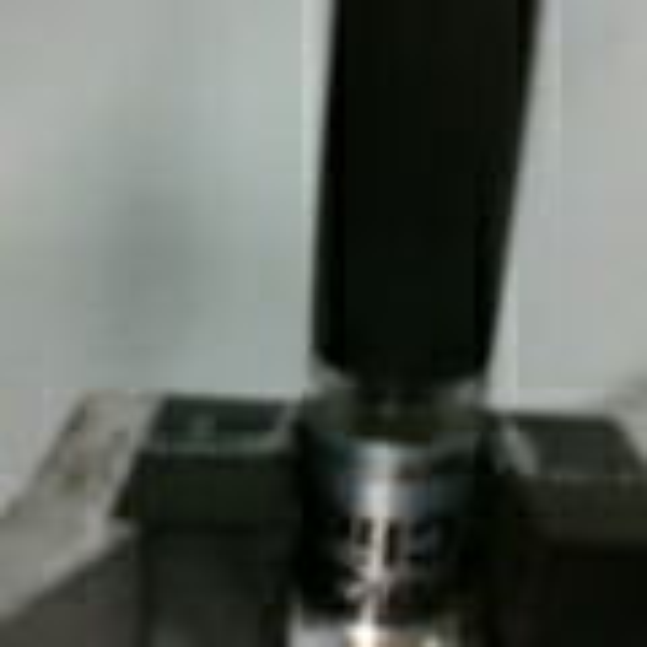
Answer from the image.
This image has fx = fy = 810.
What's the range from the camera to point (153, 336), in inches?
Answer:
7.5 inches.
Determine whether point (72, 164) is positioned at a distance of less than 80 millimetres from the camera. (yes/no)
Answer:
No
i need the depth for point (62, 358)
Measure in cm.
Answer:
It's 19.4 centimetres away.
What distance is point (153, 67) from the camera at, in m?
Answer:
Roughly 0.164 metres from the viewpoint.
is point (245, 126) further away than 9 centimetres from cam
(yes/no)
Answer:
Yes
